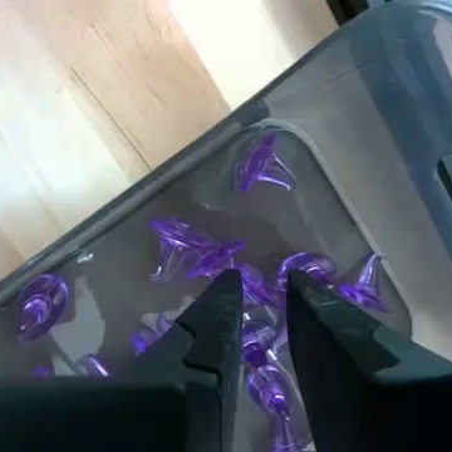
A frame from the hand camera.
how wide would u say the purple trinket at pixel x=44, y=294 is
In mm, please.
14
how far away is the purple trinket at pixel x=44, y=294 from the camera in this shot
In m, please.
0.137
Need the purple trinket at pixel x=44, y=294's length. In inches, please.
0.8
